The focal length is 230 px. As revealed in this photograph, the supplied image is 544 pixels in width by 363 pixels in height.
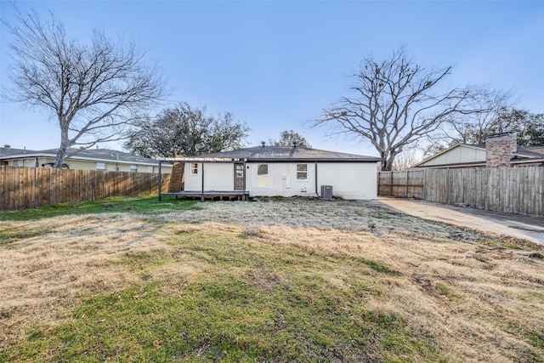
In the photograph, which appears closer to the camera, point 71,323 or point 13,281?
point 71,323

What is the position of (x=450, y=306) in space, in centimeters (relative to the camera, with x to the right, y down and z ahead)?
(186, 130, 237)

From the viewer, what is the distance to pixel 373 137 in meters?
24.6

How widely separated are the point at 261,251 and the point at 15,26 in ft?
51.1

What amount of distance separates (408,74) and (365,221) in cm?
2226

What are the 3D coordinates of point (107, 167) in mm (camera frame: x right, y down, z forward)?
(-13046, -1146, 18078)

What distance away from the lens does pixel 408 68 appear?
2214cm

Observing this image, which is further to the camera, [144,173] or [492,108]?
[492,108]

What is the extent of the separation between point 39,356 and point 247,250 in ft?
8.76

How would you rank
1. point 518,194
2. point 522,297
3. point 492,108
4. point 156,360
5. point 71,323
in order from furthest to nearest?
point 492,108 → point 518,194 → point 522,297 → point 71,323 → point 156,360

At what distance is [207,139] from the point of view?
2480cm

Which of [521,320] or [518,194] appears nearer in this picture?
[521,320]

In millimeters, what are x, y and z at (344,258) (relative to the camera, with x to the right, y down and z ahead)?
(1176, 1238, 3688)

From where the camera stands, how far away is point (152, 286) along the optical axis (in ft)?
8.81

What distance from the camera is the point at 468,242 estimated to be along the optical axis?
470cm

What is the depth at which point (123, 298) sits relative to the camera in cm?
242

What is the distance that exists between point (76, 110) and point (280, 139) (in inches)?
864

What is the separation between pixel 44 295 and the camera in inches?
97.1

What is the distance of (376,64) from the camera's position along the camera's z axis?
898 inches

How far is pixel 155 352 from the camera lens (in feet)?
5.60

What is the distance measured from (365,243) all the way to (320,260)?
1.36m

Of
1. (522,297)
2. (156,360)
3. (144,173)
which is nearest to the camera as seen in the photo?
(156,360)

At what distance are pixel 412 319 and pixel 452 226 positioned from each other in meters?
5.40
